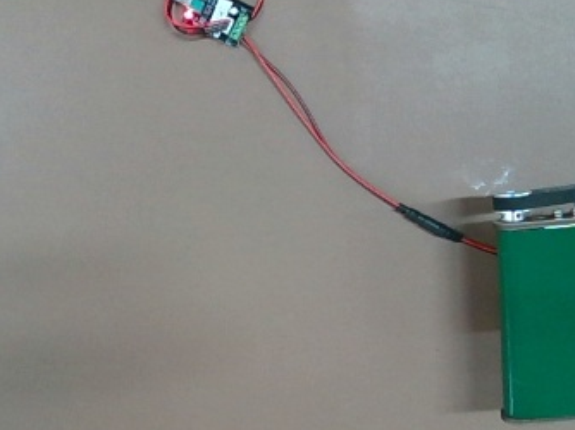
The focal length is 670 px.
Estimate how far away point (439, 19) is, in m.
0.54
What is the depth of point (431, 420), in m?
0.59
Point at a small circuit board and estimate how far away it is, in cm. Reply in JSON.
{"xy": [228, 14], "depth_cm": 53.4}
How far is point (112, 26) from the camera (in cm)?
54.9
